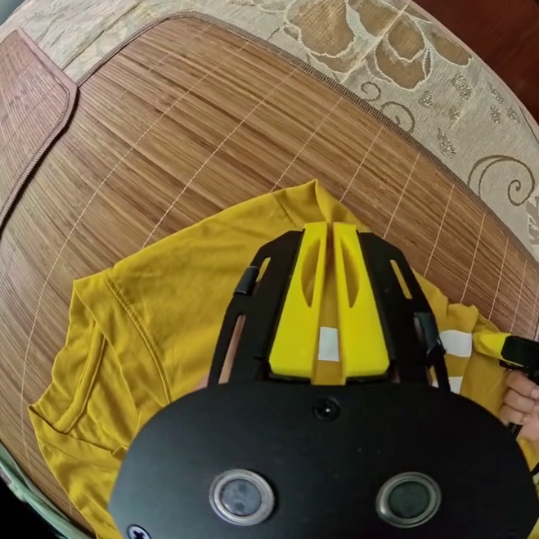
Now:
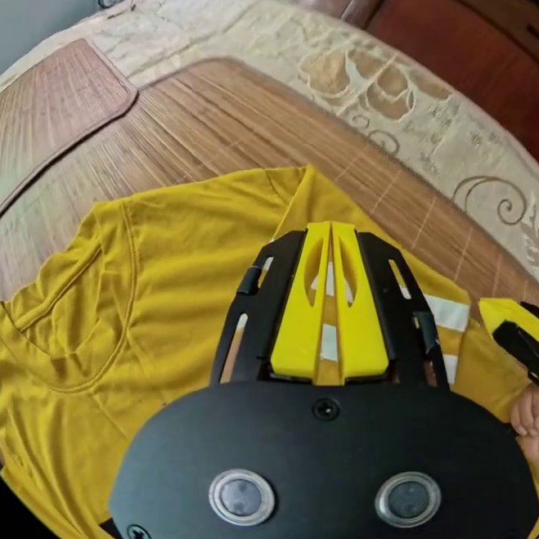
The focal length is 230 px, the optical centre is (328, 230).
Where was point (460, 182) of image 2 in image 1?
[476, 163]
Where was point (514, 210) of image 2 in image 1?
[522, 190]
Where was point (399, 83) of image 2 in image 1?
[414, 40]
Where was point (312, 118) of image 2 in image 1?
[311, 91]
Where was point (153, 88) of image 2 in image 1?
[96, 77]
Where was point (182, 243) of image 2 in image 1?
[198, 309]
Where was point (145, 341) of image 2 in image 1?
hidden
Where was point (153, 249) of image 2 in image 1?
[166, 326]
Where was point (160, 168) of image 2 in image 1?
[132, 203]
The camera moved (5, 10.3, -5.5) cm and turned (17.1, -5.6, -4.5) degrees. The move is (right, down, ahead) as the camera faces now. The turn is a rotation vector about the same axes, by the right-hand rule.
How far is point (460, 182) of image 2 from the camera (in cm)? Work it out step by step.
Same point in image 1: (476, 163)
Lens distortion: too large to triangulate
Depth ~ 41.1 cm
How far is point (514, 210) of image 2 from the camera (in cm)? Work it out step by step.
Same point in image 1: (522, 190)
Lens distortion: too large to triangulate
Depth ~ 39.8 cm
